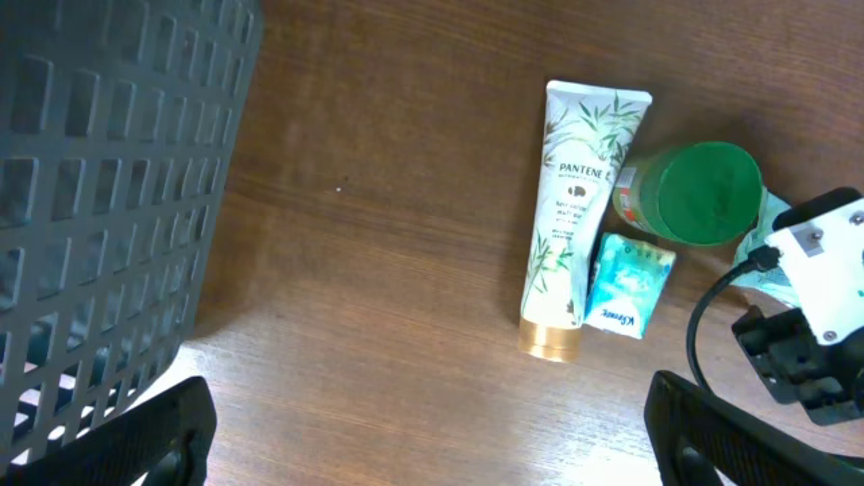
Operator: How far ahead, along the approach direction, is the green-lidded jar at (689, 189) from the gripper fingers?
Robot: 19.1 centimeters
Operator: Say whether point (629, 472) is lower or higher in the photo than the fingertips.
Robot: lower
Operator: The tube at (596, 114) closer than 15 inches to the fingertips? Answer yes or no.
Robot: yes
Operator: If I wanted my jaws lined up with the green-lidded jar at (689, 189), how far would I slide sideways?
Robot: 16.1 centimeters right
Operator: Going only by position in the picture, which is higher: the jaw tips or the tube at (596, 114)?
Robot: the tube at (596, 114)
